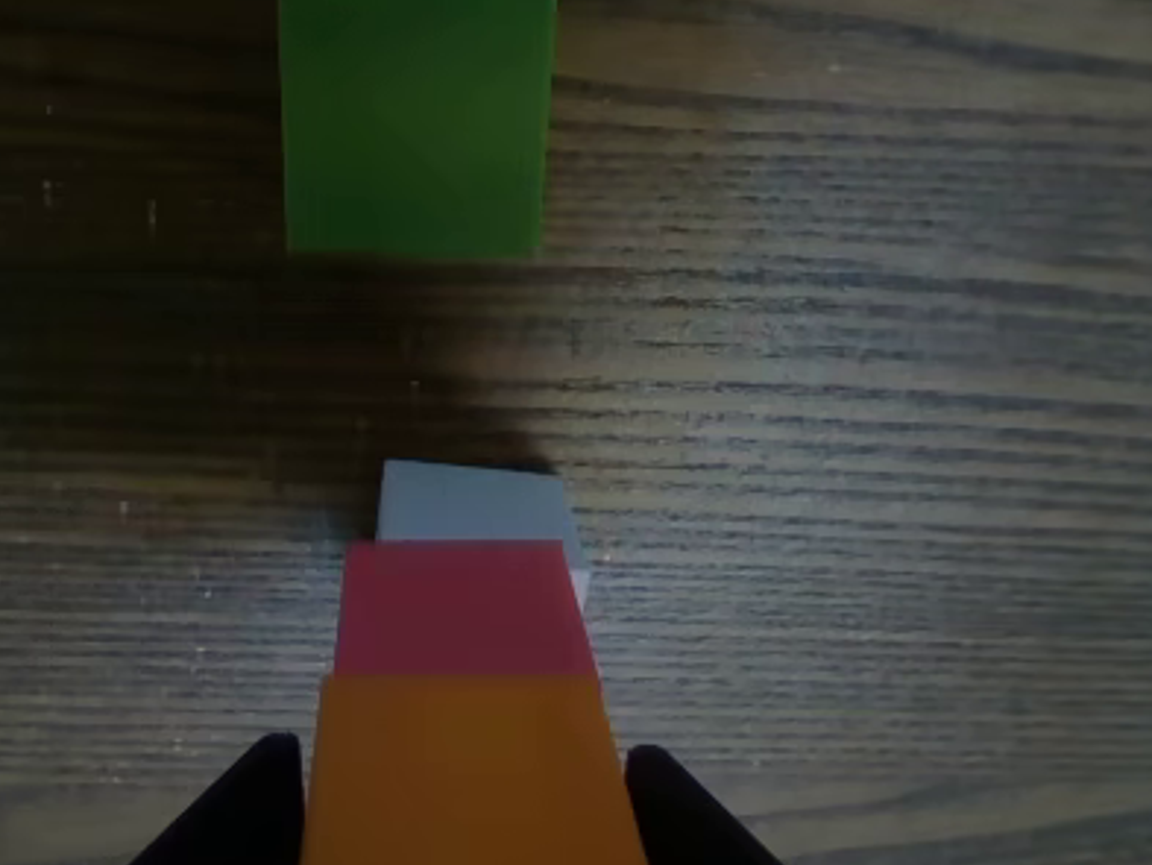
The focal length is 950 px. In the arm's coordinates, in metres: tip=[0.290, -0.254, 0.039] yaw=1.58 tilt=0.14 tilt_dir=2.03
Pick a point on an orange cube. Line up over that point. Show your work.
Orange cube: at (473, 857)
Spot straight below the gripper: (430, 555)
Gap right in the picture ≈ 0.001 m
Gap up in the picture ≈ 0.014 m (as if seen from straight overhead; perspective puts the point's pixel below the landing spot)
Picture right, in the arm's axes = (cos(yaw), sin(yaw)) = (cos(1.58), sin(1.58)) = (-0.009, 1.000)
Picture up, in the arm's axes = (-sin(yaw), cos(yaw)) = (-1.000, -0.009)
Move = gap right × picture right + gap up × picture up = 0.001 × (-0.009, 1.000) + 0.014 × (-1.000, -0.009) = (-0.014, 0.001) m
Goal = tip + move = (0.290, -0.254) + (-0.014, 0.001) = (0.276, -0.253) m
Length of the move = √((-0.014)² + 0.001²) = 0.014 m
Lined up to begin with (within 0.02 m)? 0.014 < 0.02, so yes
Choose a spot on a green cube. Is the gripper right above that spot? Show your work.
Green cube: at (414, 54)
Spot straight below the gripper: (430, 555)
Gap right in the picture ≈ -0.001 m
Gap up in the picture ≈ 0.069 m
Picture right, in the arm's axes = (cos(yaw), sin(yaw)) = (cos(1.58), sin(1.58)) = (-0.009, 1.000)
Picture up, in the arm's axes = (-sin(yaw), cos(yaw)) = (-1.000, -0.009)
Move = gap right × picture right + gap up × picture up = -0.001 × (-0.009, 1.000) + 0.069 × (-1.000, -0.009) = (-0.069, -0.002) m
Goal = tip + move = (0.290, -0.254) + (-0.069, -0.002) = (0.221, -0.256) m
Length of the move = √((-0.069)² + (-0.002)²) = 0.069 m
Lined up (within 0.02 m)? 0.069 ≥ 0.02, so no
